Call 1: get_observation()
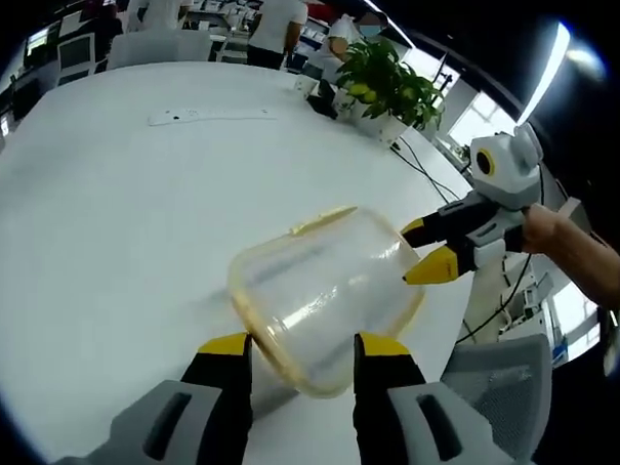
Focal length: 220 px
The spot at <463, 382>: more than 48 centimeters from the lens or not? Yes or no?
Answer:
No.
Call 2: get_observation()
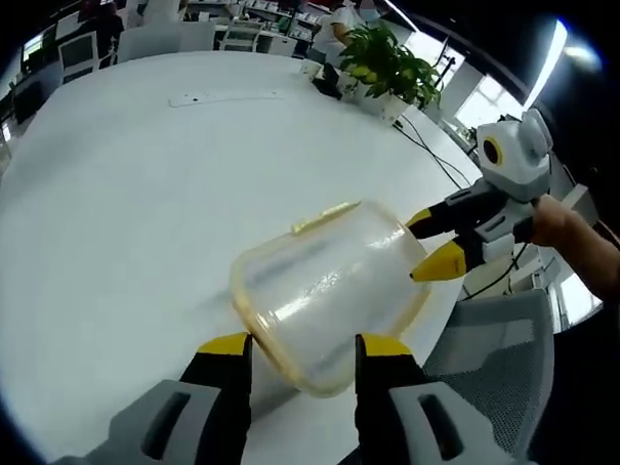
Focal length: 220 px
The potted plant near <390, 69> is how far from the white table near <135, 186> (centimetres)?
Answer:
Approximately 71.6 centimeters.
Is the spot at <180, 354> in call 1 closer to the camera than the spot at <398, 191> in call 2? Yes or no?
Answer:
Yes.
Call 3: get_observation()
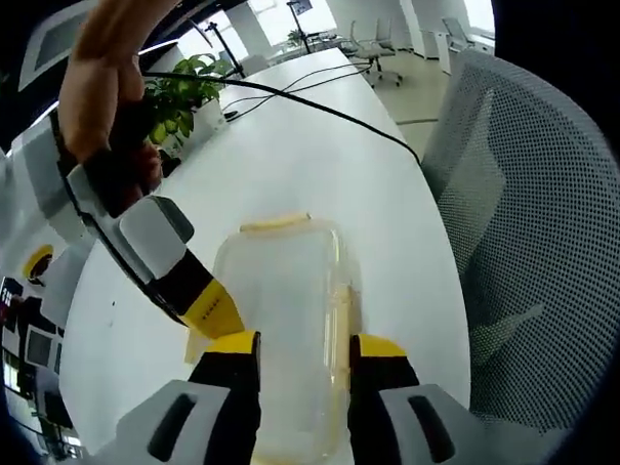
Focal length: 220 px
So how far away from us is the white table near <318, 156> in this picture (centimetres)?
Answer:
Approximately 34.1 centimeters.
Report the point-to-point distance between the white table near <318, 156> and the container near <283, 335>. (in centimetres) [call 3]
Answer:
Approximately 27.3 centimeters.
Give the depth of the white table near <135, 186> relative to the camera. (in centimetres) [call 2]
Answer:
Approximately 19.3 centimeters.
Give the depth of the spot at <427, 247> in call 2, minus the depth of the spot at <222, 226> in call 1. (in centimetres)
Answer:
12.1 centimeters.
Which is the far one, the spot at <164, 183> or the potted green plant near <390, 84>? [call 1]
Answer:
The potted green plant near <390, 84>.
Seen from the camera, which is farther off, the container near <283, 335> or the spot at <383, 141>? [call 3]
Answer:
The spot at <383, 141>.
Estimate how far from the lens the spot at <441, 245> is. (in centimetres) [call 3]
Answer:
Approximately 19.3 centimeters.
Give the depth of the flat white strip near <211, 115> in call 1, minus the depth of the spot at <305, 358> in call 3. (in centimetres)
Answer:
17.4 centimeters.
